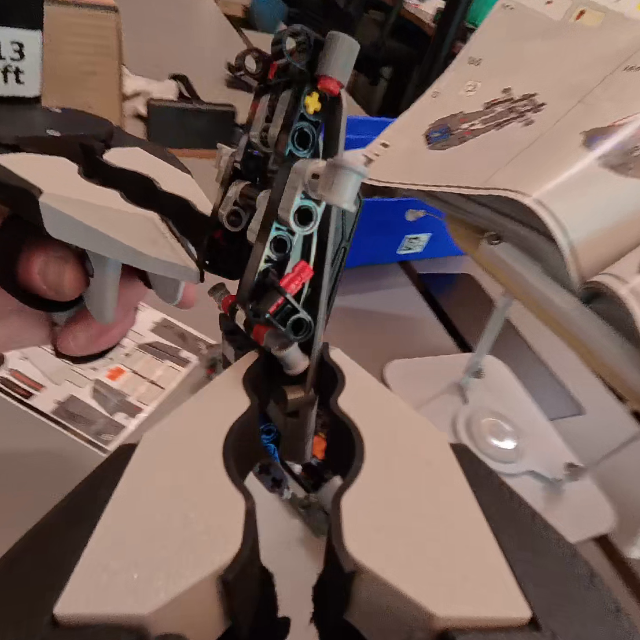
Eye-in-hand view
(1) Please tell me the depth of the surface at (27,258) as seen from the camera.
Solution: 7.6 in.
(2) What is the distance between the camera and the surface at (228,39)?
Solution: 46.8 in.
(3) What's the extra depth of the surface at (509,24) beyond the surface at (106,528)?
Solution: 15.1 in.
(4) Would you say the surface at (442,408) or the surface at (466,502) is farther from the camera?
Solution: The surface at (442,408).
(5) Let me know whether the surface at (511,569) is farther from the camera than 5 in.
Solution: No.
